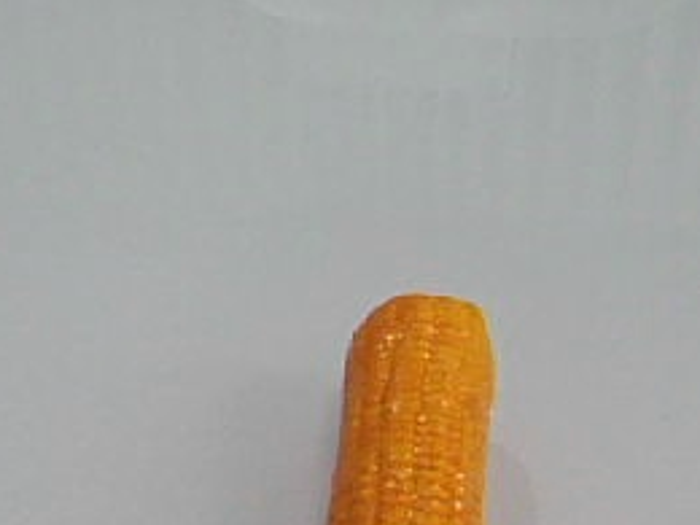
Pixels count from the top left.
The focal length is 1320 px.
The depth of the orange corn near (x=415, y=434) is 34.2cm.
The depth of the point at (x=146, y=507) is 37.9cm.
The depth of the point at (x=192, y=351) is 45.0cm.
The depth of the point at (x=114, y=257) is 50.7cm.
